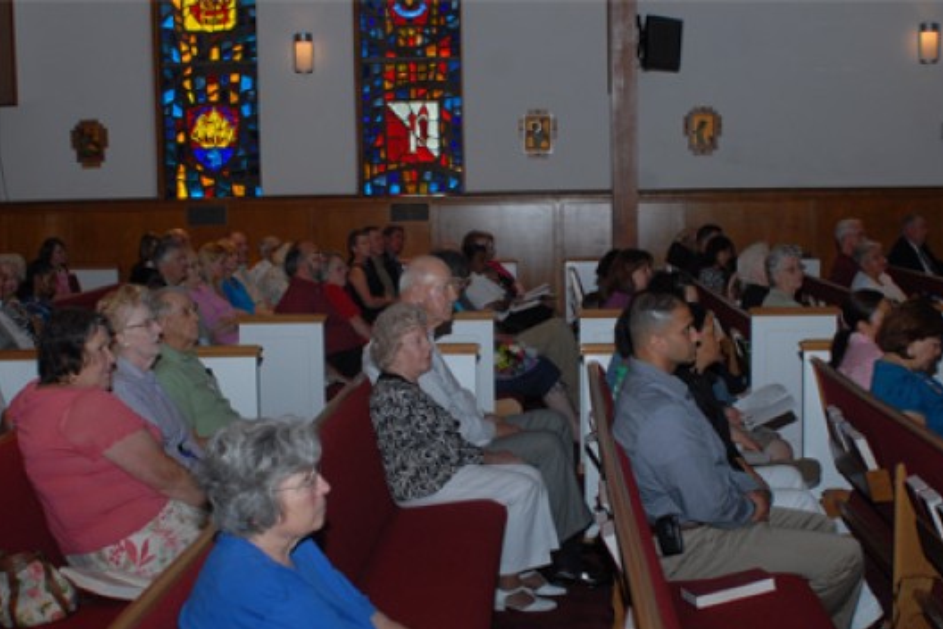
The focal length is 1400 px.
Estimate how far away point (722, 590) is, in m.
3.604
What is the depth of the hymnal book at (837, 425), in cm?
491.4
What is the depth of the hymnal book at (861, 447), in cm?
442.6
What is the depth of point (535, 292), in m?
9.047
